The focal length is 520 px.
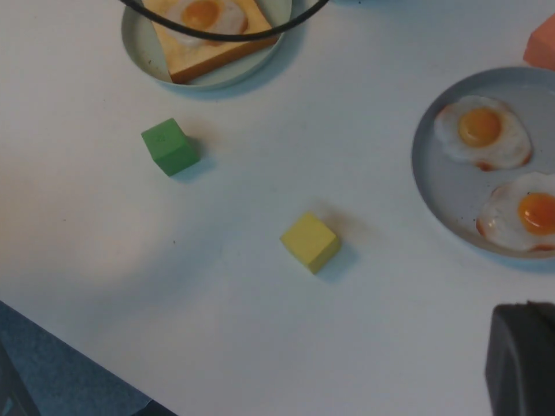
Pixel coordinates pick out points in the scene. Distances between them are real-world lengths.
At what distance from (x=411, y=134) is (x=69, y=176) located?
34.6 cm

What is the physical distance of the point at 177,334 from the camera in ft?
1.529

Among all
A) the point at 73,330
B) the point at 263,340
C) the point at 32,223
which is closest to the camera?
the point at 263,340

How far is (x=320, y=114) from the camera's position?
52.0 centimetres

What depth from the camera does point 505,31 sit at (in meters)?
0.513

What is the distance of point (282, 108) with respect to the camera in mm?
532

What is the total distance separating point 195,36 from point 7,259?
28.2 cm

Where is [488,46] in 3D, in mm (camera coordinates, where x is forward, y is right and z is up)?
(510, 208, 160)

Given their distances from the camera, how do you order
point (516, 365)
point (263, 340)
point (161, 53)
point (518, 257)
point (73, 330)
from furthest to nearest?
point (161, 53) > point (73, 330) > point (263, 340) > point (518, 257) > point (516, 365)

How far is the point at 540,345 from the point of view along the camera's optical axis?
0.088 m

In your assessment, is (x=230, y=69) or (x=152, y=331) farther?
(x=230, y=69)

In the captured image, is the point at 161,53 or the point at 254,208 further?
the point at 161,53

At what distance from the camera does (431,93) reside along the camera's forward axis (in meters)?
0.503

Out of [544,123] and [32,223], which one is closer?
[544,123]

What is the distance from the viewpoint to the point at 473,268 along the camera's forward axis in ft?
1.412

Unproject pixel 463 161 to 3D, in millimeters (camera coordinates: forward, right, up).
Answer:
(461, 167, 42)

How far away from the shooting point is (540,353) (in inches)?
3.42

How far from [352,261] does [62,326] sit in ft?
0.885

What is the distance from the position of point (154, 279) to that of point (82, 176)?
0.471 feet

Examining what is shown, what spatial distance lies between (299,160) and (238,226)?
0.087m

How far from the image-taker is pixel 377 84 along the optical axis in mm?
520

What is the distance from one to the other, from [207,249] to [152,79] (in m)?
0.210

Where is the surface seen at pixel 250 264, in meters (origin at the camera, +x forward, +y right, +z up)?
(0.475, -0.025, -0.051)
